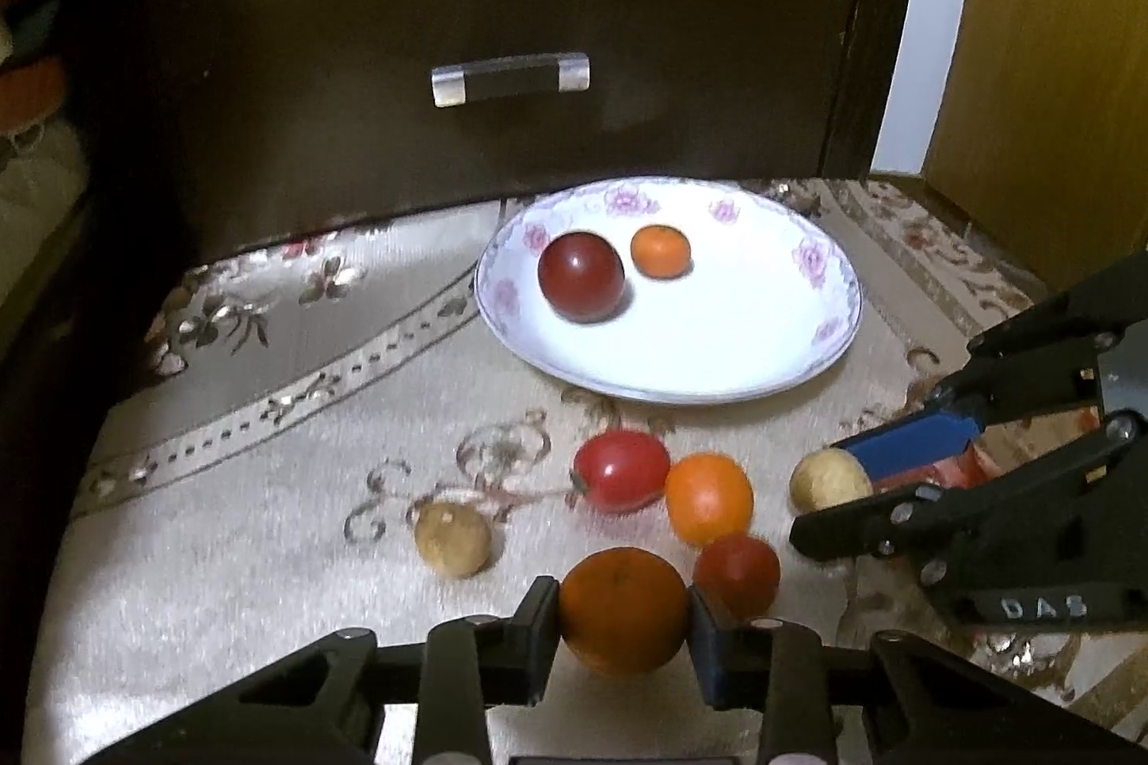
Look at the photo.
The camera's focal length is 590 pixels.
measured depth of the small tan fruit near x=452, y=534 ... 18.6 cm
the dark red round fruit near x=580, y=269 breadth ... 3.9 cm
3D distance between the cloth near x=325, y=387 and the small tan fruit near x=452, y=534 ... 12.3 cm
